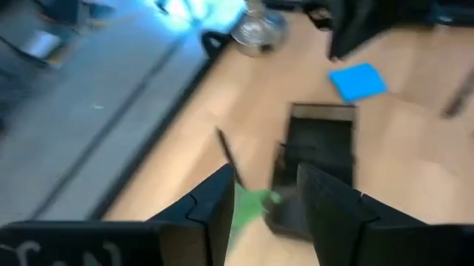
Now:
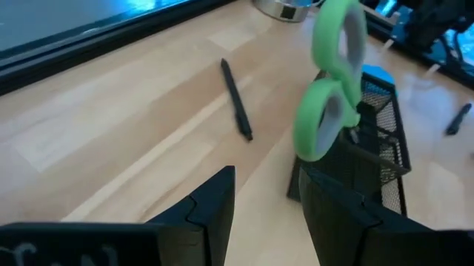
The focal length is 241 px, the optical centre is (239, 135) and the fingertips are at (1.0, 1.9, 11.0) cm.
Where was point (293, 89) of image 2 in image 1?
[275, 126]
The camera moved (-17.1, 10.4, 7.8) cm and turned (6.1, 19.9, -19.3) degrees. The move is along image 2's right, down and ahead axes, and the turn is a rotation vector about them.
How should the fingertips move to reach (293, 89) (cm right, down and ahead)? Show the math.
In image 1: (275, 126)
Lens distortion: small
Without the rotation = (275, 126) rotated by (-6.1, -19.9, 19.3) degrees = (188, 150)
Parallax in x = 188 − 293 = -105 px
Pixels from centre = 188 − 239 = -51 px
Depth = (focal length × move right − pixels from centre × move ahead) / parallax = (241 × (-17.1) − (-51) × 7.8) / (-105) = (-4121.1 − (-397.8)) / (-105) = -3723.3 / (-105) = 35.5 cm
Right of the camera = (x − centre x) × depth / focal length = (293 − 239) × 35.5 / 241 = 8.0 cm
Down from the camera = (y − centre y) × depth / focal length = (89 − 135) × 35.5 / 241 = -6.8 cm
Offset = (right, down, depth) − fingertips = (8.0, -6.8, 35.5) − (1.0, 1.9, 11.0) = (7.0, -8.7, 24.5) cm
Would the fingertips close on that exact spot? no
